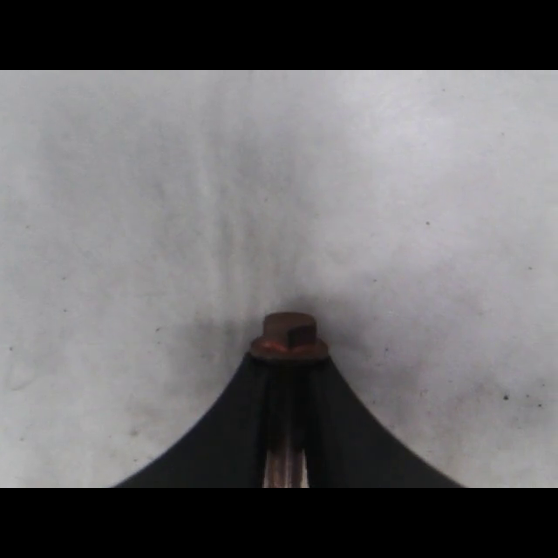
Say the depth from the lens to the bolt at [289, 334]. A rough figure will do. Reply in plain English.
It's roughly 4 in from the lens.
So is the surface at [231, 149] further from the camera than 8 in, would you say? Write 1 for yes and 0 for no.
0
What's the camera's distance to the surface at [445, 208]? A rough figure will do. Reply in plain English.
About 5 in.
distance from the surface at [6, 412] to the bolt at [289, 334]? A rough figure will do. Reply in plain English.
About 3 in apart.
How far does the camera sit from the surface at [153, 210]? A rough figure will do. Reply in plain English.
The camera is 5 in from the surface at [153, 210].
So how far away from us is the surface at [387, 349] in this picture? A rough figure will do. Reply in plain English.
5 in.
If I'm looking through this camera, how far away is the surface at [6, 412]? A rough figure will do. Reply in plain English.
It's 5 in away.
